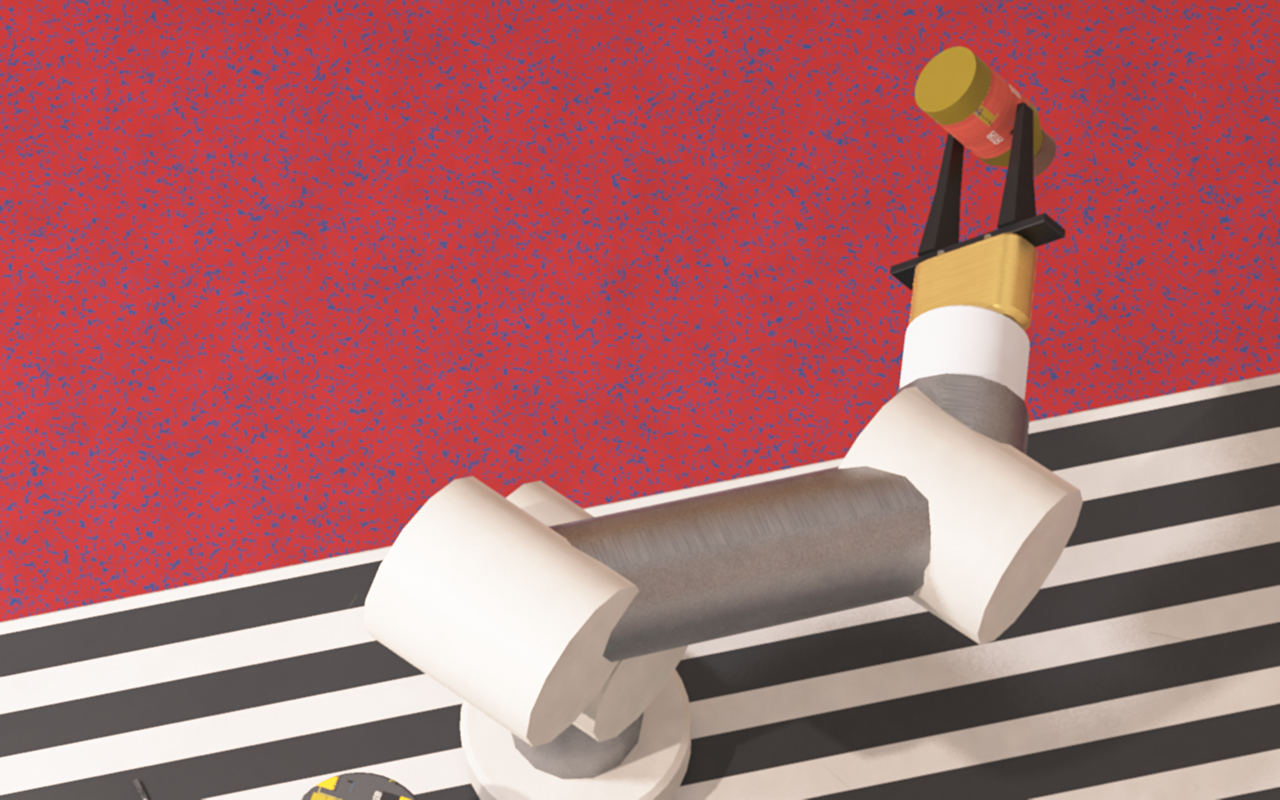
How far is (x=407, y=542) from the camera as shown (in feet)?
8.883

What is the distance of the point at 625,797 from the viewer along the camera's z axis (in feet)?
9.650

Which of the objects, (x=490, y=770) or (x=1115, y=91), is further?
(x=1115, y=91)

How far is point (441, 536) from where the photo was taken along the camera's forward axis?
2.707m

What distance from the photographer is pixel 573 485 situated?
4.036 meters

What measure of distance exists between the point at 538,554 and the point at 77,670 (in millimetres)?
433

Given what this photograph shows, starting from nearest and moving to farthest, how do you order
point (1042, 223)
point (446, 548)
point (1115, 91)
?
point (446, 548)
point (1042, 223)
point (1115, 91)

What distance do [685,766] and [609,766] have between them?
0.053m

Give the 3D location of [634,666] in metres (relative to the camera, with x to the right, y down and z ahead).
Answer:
(-0.003, 0.148, 2.803)

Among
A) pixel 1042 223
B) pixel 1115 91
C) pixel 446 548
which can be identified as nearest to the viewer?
pixel 446 548

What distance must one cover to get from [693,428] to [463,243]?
256 millimetres

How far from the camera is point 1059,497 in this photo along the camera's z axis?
281.5cm

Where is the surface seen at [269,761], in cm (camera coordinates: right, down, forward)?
(-22.0, 21.4, 299.4)

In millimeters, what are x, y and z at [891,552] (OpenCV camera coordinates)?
(140, 85, 2801)

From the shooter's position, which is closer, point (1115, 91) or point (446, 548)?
point (446, 548)

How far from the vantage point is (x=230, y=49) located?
424.0 cm

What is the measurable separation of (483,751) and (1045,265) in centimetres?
128.7

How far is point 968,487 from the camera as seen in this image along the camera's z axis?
2.811 meters

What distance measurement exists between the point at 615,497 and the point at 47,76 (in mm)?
623

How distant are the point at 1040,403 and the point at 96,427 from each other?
0.761 meters

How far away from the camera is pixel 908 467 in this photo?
281.7 cm

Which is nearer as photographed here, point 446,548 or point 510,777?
point 446,548

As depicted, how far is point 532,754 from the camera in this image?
2.936 meters
